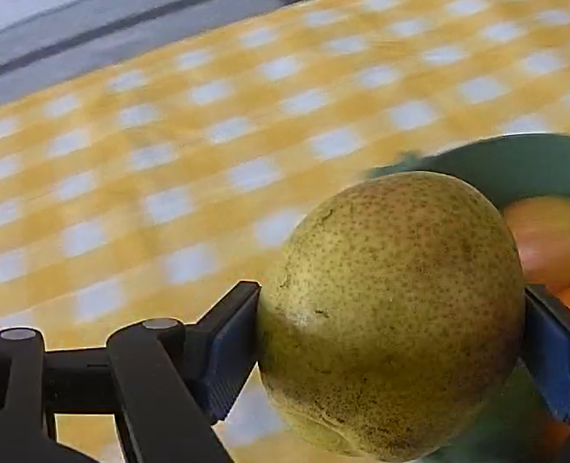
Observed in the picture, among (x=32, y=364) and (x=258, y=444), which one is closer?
(x=32, y=364)

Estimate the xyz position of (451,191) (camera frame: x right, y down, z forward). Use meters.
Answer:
(0.034, -0.008, 0.129)

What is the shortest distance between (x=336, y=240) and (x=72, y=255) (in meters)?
0.33

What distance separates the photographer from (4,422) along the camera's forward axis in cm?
7.5

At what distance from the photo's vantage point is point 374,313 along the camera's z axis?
0.12m

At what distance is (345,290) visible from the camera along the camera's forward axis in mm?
119

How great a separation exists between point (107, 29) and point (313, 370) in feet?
4.90

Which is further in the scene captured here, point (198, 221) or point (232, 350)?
point (198, 221)

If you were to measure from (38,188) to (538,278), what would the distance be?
0.35m

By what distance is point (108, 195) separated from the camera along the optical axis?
0.45 metres

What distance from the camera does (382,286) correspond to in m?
0.12

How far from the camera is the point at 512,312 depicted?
0.398ft

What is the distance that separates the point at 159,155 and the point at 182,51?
0.457ft

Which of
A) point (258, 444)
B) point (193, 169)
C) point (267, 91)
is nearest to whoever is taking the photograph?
point (258, 444)

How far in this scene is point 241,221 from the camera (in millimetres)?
413

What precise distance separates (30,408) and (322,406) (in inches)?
2.39

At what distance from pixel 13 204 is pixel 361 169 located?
0.844 feet

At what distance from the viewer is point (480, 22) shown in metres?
0.53

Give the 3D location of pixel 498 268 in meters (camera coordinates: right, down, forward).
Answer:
(0.041, 0.008, 0.121)

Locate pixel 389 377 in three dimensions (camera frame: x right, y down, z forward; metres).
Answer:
(0.018, 0.027, 0.116)

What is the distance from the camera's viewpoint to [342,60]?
1.699 feet

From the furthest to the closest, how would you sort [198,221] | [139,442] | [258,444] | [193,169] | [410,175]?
1. [193,169]
2. [198,221]
3. [258,444]
4. [410,175]
5. [139,442]

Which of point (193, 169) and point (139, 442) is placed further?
point (193, 169)
